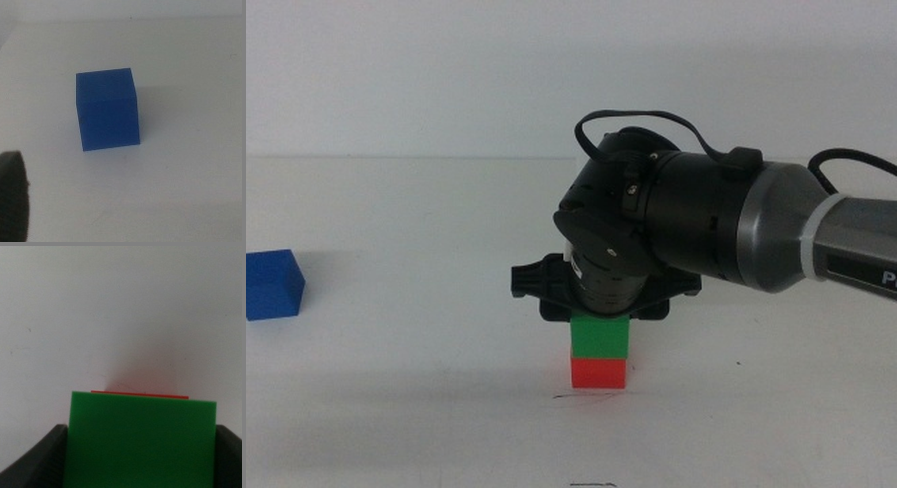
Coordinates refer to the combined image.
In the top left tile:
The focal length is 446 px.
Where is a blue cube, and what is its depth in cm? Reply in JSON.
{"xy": [108, 109], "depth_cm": 36.1}
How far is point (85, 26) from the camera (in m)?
0.639
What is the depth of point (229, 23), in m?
0.622
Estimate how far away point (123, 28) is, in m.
0.624
